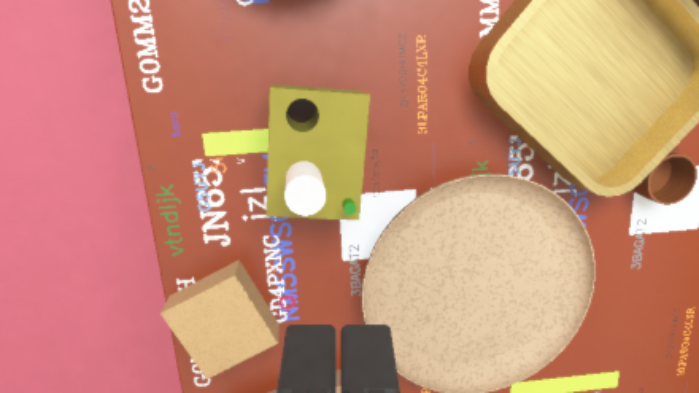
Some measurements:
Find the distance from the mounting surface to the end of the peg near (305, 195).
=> About 5.4 centimetres.
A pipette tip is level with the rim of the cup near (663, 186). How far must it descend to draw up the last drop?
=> About 3.0 centimetres.
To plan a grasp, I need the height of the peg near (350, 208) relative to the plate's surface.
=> About 1.5 centimetres.
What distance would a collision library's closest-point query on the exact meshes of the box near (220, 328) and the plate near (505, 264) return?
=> About 8.4 centimetres.
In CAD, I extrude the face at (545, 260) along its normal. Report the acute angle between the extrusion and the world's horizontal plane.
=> About 90°.
